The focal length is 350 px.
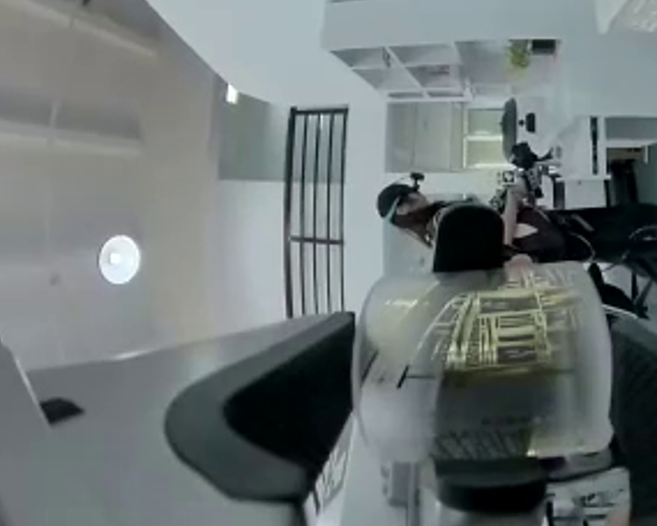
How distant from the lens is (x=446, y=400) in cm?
10.6

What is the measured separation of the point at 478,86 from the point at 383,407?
6.992ft

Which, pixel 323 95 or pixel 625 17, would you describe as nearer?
pixel 625 17

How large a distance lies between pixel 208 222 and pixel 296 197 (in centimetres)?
141.0

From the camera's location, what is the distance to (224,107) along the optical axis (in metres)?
4.699

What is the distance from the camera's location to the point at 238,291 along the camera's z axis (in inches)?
205.23

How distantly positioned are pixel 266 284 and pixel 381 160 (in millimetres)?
2294

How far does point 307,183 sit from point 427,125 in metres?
1.646

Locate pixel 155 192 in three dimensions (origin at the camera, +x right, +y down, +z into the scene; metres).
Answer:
(-2.176, -0.742, 4.518)

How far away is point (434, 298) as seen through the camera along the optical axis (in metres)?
0.115

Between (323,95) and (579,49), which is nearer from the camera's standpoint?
(579,49)

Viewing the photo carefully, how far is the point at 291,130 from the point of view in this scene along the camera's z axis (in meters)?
4.237

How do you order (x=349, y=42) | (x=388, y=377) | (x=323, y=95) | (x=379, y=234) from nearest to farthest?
(x=388, y=377) < (x=349, y=42) < (x=323, y=95) < (x=379, y=234)

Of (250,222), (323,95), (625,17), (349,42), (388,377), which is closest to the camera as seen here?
(388,377)

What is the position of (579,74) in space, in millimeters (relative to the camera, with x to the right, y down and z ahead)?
(931, -687, 953)

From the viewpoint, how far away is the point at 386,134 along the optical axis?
11.735ft

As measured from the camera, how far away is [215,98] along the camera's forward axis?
4616mm

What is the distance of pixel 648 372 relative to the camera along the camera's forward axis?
0.068 meters

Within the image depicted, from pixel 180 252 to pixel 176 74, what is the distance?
7.332 feet

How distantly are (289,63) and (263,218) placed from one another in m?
2.594

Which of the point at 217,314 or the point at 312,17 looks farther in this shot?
the point at 217,314

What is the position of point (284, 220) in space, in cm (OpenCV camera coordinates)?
(-54.7, -50.9, 457.7)

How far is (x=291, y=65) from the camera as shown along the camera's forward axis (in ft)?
7.899
